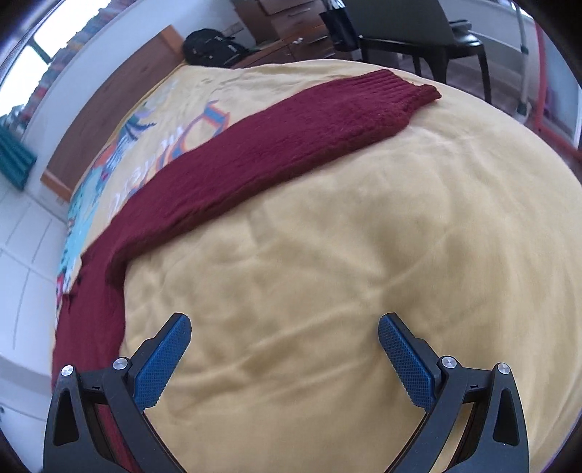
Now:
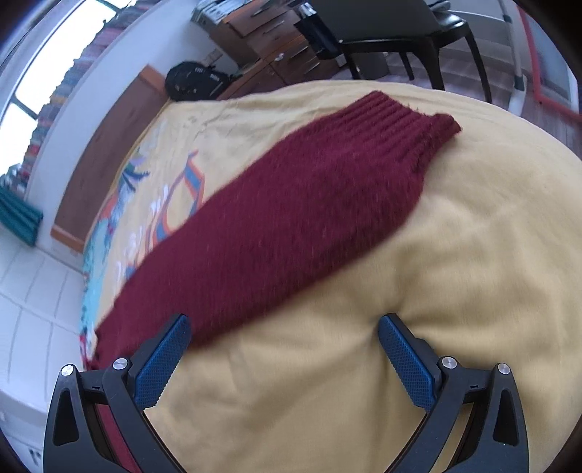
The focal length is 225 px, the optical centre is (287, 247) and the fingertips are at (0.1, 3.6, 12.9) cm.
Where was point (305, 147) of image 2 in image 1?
[327, 93]
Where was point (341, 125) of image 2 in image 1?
[355, 84]
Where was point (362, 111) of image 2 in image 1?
[372, 79]
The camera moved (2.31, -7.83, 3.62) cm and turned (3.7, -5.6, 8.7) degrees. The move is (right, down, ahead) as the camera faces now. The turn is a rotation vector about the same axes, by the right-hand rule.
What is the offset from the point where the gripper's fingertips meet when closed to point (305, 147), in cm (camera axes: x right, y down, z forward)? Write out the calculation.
Same point in image 1: (327, 93)
Lens distortion: too large to triangulate
Depth by eye ≈ 16.6 cm
Right of the camera ≈ 1.4 cm
Down from the camera ≈ -7.9 cm
From the fingertips = (right, down, depth) − fingertips = (1.4, -7.9, 16.6) − (0.1, 3.6, 12.9) = (1.3, -11.5, 3.7) cm
Would the fingertips close on that exact spot? no
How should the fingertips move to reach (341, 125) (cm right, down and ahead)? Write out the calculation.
Same point in image 1: (355, 84)
Lens distortion: too large to triangulate
Depth by eye ≈ 15.5 cm
Right of the camera ≈ 4.3 cm
Down from the camera ≈ -9.7 cm
From the fingertips = (right, down, depth) − fingertips = (4.3, -9.7, 15.5) − (0.1, 3.6, 12.9) = (4.2, -13.3, 2.6) cm
Would the fingertips close on that exact spot? no
